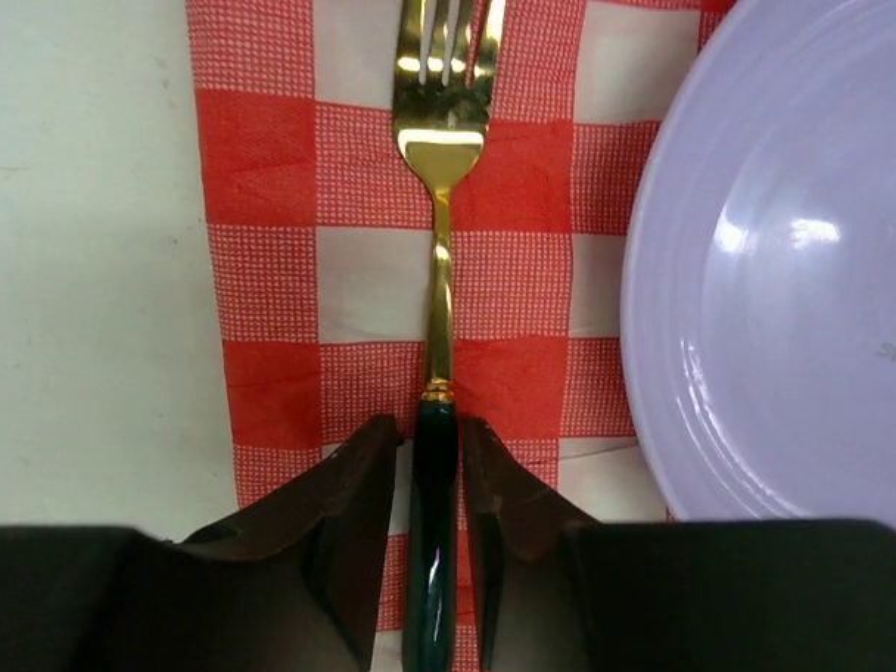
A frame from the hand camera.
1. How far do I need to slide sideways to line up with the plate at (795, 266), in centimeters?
9.7 centimeters right
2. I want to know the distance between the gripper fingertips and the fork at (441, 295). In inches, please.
1.3 inches
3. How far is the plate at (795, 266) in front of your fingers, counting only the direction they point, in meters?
0.036 meters
